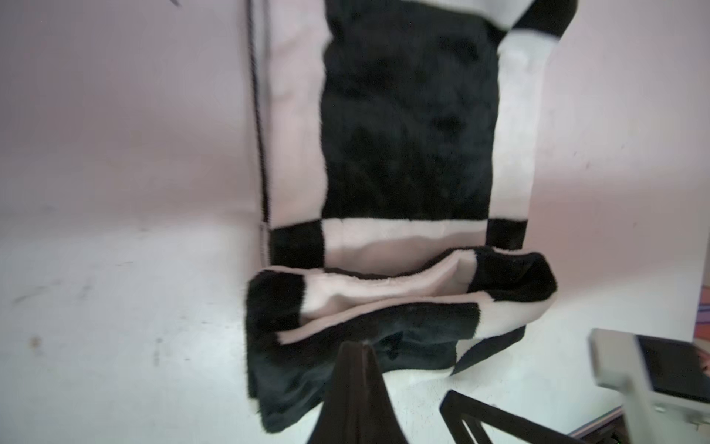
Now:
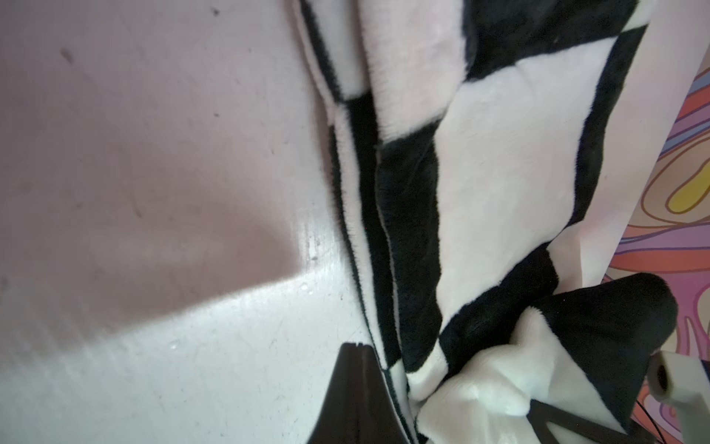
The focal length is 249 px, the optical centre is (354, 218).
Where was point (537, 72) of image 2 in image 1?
[514, 139]
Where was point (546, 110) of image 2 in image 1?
[531, 162]
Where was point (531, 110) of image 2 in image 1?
[516, 162]
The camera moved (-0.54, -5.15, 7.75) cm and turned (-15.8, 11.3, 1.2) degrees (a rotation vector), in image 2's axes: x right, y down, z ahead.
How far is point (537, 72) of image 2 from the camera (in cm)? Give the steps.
Same point in image 1: (514, 139)
Lens distortion: small, but non-square pixels can throw off triangulation
Depth by eye ~ 13.4 cm
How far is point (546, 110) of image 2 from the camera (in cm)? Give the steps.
Same point in image 1: (531, 162)
Lens distortion: small
Without the rotation = (531, 162) rotated by (15.8, -11.3, -1.2) degrees = (477, 91)
Parallax in x = 477 - 546 = -69 px
Pixels from centre = 477 - 354 = 123 px
Depth = (focal length * move right - pixels from centre * move ahead) / parallax = (249 * (-0.54) - 123 * 7.75) / (-69) = (-134.46 - 953.25) / (-69) = -1087.71 / (-69) = 15.8 cm
